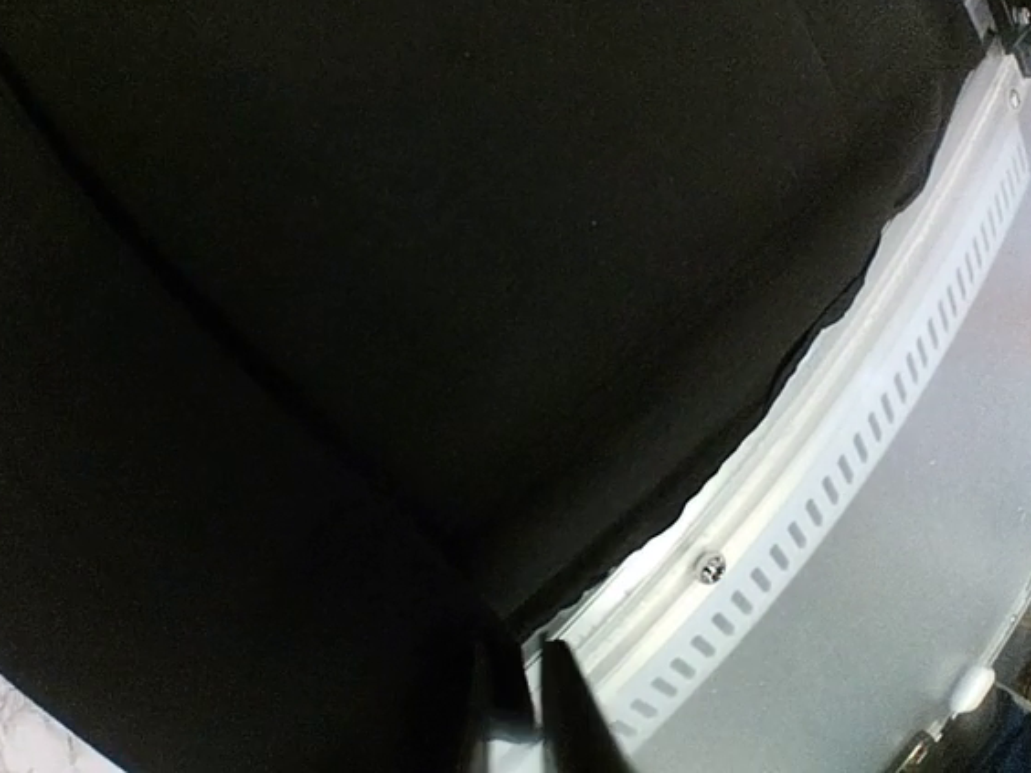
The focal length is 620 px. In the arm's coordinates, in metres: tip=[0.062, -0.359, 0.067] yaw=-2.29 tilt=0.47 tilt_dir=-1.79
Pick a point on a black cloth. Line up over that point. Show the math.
Black cloth: at (379, 243)
Going straight down, the gripper lands at: (435, 546)
Error right in the image ~ -0.007 m
Error up in the image ~ 0.067 m
Image right, in the arm's axes = (cos(yaw), sin(yaw)) = (cos(-2.29), sin(-2.29)) = (-0.659, -0.752)
Image up, in the arm's axes = (-sin(yaw), cos(yaw)) = (0.752, -0.659)
Move = error right * image right + error up * image up = -0.007 * (-0.659, -0.752) + 0.067 * (0.752, -0.659) = (0.055, -0.039) m
Target = tip + move = (0.062, -0.359) + (0.055, -0.039) = (0.117, -0.398) m
Distance to move = sqrt(0.055**2 + (-0.039)**2) = 0.067 m
Lined up before the move (within 0.02 m)? 0.067 >= 0.02, so no
